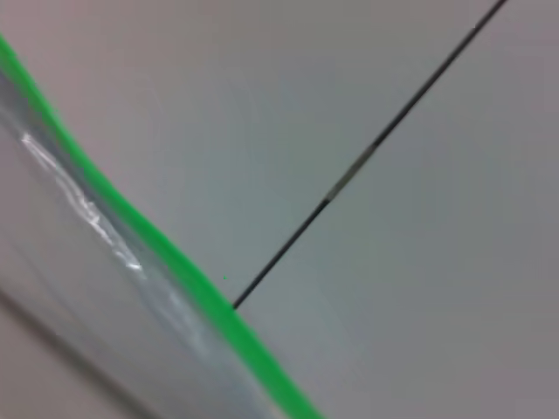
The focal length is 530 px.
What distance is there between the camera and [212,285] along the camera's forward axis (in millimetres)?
376

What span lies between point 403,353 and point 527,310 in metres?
0.078

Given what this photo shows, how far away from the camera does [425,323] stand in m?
0.331

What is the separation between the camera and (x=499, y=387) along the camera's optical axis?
1.066ft

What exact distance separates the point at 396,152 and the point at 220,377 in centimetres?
19.2

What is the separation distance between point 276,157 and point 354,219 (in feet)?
0.221

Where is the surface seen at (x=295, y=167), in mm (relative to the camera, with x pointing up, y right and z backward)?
(29, 7, -349)

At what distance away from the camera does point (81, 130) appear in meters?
0.398

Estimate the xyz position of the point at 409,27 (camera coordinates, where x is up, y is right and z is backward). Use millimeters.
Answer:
(109, 73, -316)

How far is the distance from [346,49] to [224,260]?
162 mm

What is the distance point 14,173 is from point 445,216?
1.023 ft

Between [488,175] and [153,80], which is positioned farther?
[153,80]

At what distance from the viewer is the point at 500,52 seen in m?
0.304

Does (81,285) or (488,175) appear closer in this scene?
(488,175)

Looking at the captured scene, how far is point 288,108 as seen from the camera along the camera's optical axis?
1.137ft

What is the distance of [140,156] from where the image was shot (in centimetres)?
38.5

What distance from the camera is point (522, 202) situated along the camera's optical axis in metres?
0.311

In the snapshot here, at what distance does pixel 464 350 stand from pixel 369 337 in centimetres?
5.8

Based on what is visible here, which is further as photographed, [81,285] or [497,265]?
[81,285]

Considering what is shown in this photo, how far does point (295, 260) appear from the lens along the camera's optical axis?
0.351m

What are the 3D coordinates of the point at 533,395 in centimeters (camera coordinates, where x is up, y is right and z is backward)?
(-11.1, 14.8, -31.8)
